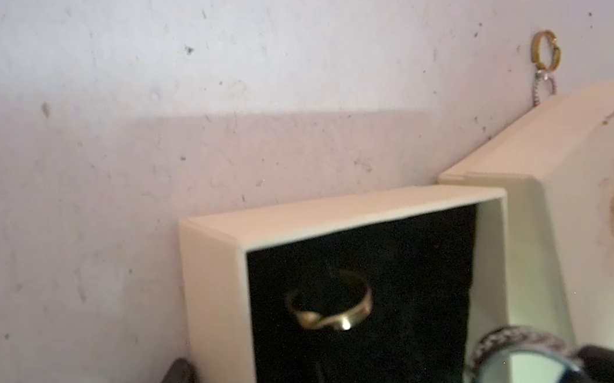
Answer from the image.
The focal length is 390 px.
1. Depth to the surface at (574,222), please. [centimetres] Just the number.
13.5
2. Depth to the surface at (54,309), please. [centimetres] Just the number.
7.8
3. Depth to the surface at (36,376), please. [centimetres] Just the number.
7.7
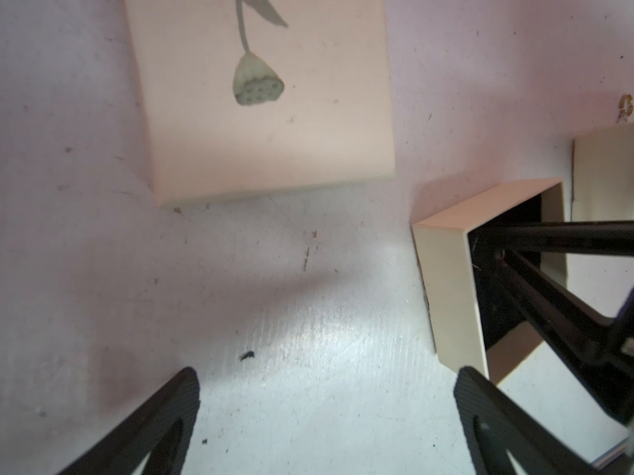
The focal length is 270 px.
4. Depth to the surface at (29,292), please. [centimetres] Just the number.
8.5
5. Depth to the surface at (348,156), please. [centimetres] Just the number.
10.0
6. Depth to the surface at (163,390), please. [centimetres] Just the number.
8.3
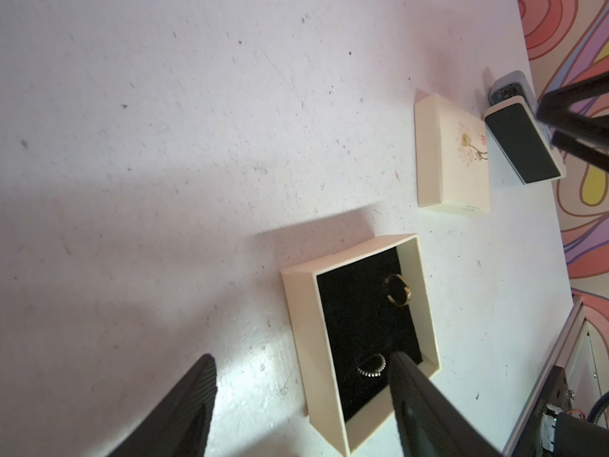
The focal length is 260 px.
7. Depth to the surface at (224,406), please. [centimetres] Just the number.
12.2
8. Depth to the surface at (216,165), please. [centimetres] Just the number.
12.5
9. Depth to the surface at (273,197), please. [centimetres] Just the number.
14.1
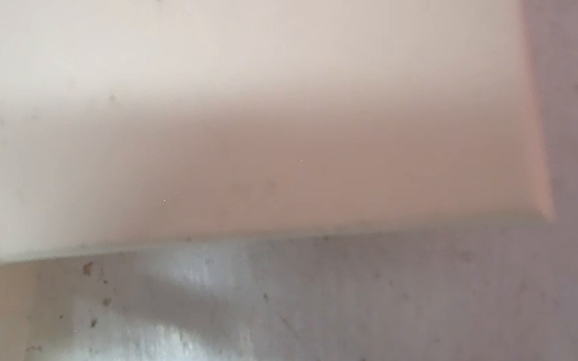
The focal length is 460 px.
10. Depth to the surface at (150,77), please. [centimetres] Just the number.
7.2
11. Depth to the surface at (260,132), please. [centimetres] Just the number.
7.1
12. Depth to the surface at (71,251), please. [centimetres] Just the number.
8.0
